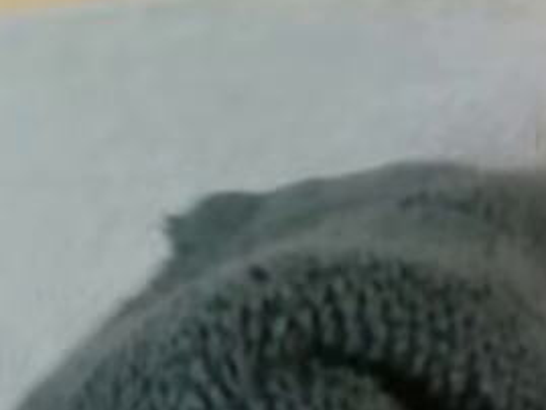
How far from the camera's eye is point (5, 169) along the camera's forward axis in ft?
1.416

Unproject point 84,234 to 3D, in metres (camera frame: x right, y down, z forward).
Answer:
(-0.063, 0.010, 0.410)

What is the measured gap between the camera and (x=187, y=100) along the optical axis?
0.417 metres

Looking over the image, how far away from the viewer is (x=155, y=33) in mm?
433

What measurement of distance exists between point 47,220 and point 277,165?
83 millimetres

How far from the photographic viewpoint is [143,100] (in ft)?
1.389

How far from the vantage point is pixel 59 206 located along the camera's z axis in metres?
0.418

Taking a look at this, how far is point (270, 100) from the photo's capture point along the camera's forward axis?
40.7cm

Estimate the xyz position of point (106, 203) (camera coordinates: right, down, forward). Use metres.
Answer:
(-0.056, 0.000, 0.412)

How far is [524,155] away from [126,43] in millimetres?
146

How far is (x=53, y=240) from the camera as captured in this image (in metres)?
0.413

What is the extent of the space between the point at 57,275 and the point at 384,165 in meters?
0.114

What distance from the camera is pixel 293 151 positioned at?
396mm

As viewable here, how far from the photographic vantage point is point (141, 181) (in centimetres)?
41.1

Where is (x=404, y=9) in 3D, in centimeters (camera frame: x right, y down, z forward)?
(4.1, -6.2, 40.4)
